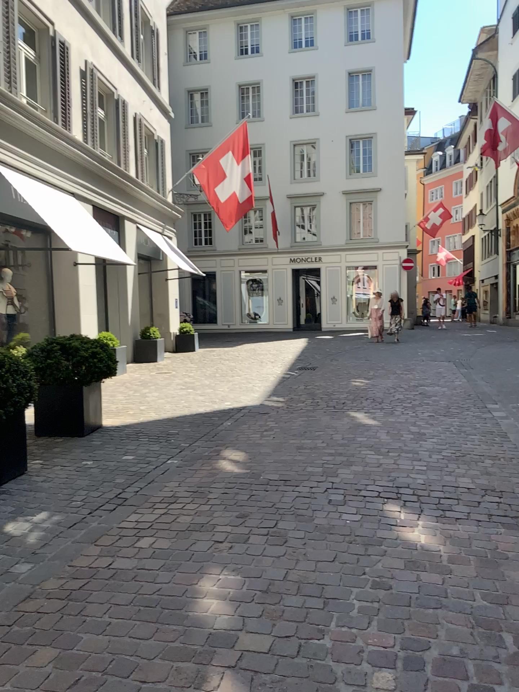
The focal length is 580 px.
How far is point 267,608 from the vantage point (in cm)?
239

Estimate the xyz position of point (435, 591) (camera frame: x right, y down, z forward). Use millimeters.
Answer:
(759, 1078, 2502)

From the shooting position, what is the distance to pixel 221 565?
9.16 feet

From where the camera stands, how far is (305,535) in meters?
3.12

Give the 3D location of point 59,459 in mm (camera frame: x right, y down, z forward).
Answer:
(-1696, 974, 4852)

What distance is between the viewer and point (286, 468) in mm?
4391

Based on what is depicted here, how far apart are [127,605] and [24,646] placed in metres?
0.42

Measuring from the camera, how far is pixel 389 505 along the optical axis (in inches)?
140

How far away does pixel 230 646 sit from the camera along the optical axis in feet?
7.02

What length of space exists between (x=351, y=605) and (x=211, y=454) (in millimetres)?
2584

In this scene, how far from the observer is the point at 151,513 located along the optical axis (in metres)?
3.53

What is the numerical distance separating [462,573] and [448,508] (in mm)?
850

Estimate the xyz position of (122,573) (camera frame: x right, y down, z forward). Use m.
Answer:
(-0.66, 1.10, 2.75)

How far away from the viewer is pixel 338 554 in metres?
2.88

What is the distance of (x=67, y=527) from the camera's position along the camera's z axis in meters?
3.38
